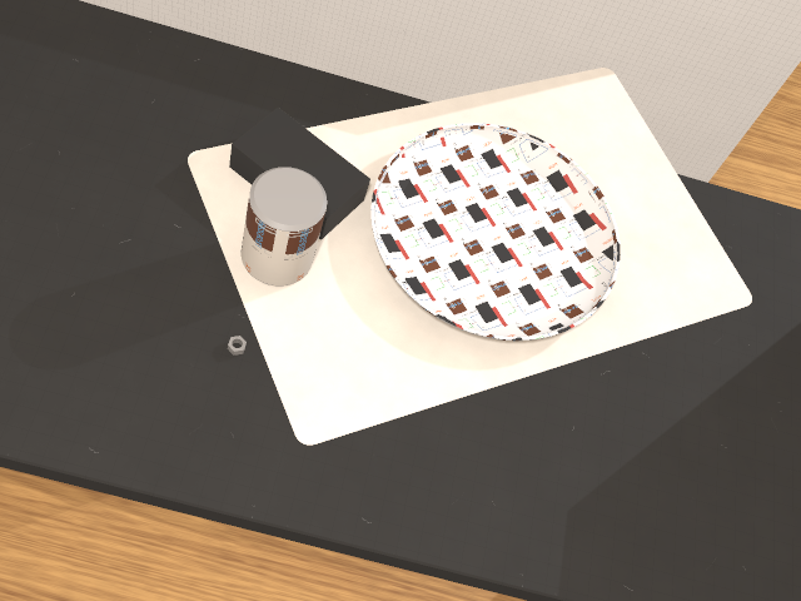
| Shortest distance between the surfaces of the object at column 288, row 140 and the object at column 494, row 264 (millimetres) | 7 |
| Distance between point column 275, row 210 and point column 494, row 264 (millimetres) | 268 |
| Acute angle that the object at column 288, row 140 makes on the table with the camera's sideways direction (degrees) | 38 |
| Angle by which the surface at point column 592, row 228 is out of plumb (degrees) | 66 |
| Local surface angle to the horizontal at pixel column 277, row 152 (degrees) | 0 |
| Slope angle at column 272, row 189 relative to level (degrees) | 0 |
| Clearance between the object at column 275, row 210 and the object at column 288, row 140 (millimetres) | 12 |
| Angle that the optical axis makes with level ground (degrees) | 58 |
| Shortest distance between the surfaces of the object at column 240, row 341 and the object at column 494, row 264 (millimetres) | 165 |
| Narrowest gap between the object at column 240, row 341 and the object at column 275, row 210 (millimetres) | 67 |
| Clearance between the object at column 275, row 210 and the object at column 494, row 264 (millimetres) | 63 |
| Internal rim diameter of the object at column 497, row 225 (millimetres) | 271 |
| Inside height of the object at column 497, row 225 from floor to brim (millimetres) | 19 |
